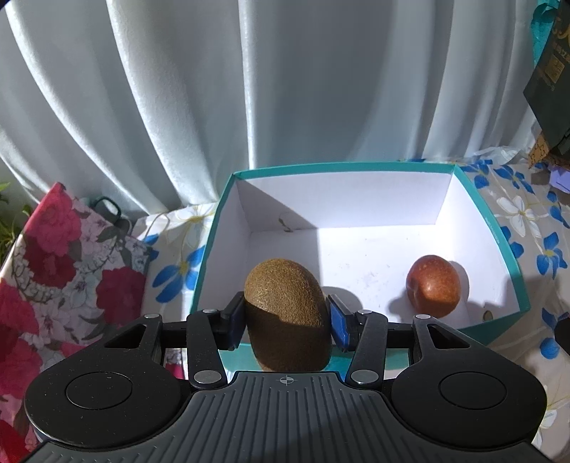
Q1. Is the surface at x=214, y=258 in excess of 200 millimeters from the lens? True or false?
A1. true

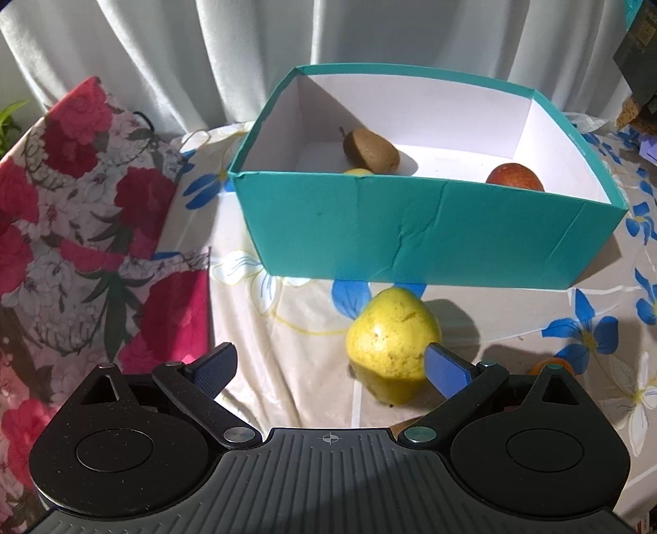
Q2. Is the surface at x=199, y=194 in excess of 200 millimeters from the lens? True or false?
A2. true

